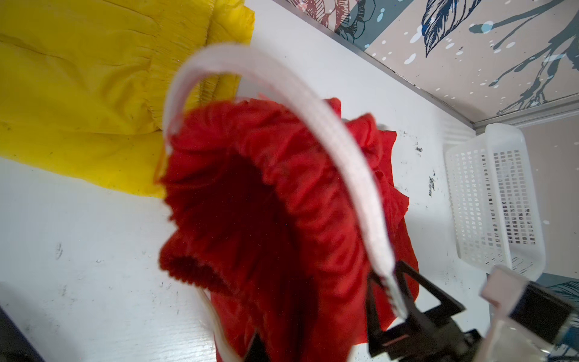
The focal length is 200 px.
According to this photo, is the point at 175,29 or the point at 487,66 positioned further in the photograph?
the point at 487,66

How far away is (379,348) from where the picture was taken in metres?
0.19

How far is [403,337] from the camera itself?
7.28 inches

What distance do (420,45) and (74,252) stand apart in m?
0.65

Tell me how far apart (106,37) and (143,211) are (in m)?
0.16

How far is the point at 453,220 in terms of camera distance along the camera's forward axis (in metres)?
0.54

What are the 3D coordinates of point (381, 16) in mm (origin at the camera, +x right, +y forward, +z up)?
(182, 397, 293)

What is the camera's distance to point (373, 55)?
479mm

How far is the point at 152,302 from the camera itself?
0.703 ft

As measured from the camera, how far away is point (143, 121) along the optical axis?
0.20m

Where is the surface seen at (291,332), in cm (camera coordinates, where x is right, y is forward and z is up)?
(0.1, 6.6, -4.8)

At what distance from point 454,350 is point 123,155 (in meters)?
0.34

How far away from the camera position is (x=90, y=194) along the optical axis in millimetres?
201

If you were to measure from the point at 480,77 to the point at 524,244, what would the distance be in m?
0.45

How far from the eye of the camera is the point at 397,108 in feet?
1.55

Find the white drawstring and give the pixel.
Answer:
(344, 150)

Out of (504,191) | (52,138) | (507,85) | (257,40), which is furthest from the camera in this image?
(504,191)

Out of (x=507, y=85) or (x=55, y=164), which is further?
(x=507, y=85)
